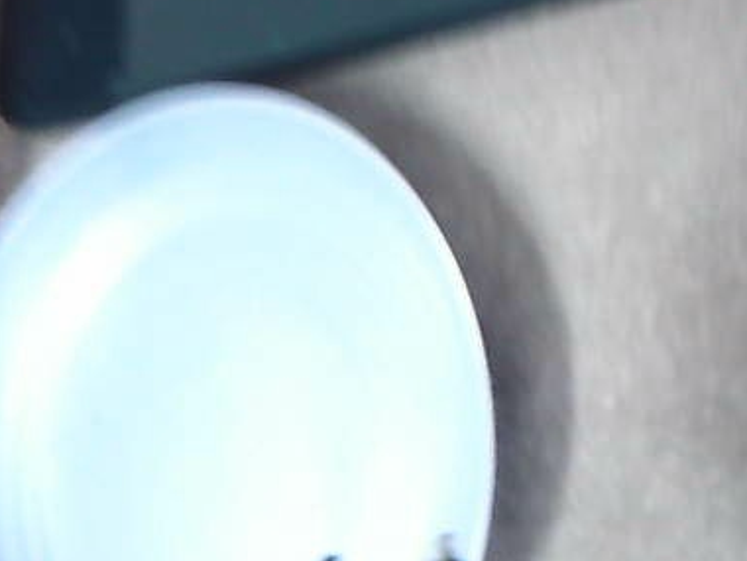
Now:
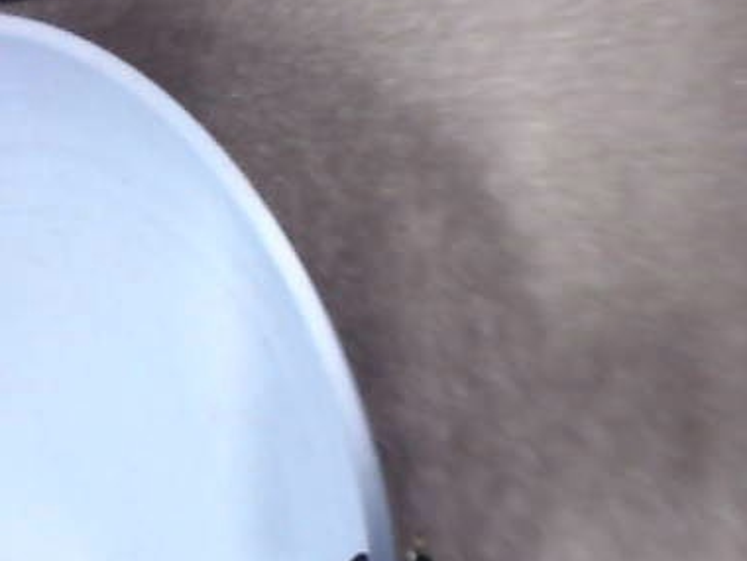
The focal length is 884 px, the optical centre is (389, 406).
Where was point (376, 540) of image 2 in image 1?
moved
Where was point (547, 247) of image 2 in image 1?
[702, 246]
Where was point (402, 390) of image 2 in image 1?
[575, 370]
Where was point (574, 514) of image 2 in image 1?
[724, 473]
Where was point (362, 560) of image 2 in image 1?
on the gripper
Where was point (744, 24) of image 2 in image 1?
out of view
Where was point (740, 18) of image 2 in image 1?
out of view
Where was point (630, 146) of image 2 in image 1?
out of view
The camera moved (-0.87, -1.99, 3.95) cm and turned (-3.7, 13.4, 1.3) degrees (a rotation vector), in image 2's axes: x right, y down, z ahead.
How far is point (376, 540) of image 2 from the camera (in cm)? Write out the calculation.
In image 1: it moved, so can't triangulate
Depth ≈ 12.3 cm
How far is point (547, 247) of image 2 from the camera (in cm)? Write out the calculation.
In image 1: (702, 246)
Lens distortion: small
Without the rotation = (702, 246) rotated by (3.7, -13.4, -1.3) degrees = (482, 191)
Parallax in x = 482 − 547 = -65 px
Pixels from centre = 482 − 389 = 93 px
Depth = (focal length × move right − pixels from centre × move ahead) ÷ parallax = (884 × (-0.87) − 93 × 3.95) ÷ (-65) = (-769.08 − 367.35) ÷ (-65) = -1136.43 ÷ (-65) = 17.5 cm
